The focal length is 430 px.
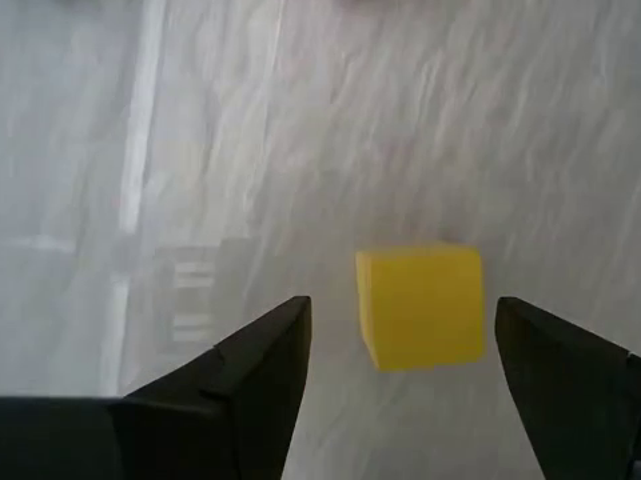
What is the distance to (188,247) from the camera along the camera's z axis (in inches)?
5.34

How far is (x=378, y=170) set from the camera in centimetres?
13.7

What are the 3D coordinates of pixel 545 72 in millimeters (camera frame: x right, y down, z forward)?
(74, -55, 137)

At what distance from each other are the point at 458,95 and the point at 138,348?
129 mm

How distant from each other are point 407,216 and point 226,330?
0.223 feet

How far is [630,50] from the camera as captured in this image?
13.8 cm

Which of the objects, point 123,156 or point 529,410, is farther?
point 123,156

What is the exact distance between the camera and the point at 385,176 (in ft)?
0.450

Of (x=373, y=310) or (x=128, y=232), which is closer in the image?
(x=373, y=310)

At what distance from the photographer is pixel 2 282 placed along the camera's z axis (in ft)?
0.439

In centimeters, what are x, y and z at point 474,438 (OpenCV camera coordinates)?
(5.3, 6.8, 14.4)

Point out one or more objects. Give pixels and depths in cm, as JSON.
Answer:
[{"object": "yellow cube", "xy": [419, 306], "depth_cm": 10.9}]

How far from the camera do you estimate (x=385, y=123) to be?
13.6 centimetres

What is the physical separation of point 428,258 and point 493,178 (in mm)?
49

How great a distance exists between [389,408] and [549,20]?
139 millimetres

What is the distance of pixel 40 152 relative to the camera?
0.132 metres

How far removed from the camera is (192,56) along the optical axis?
0.433ft

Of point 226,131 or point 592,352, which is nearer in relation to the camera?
point 592,352
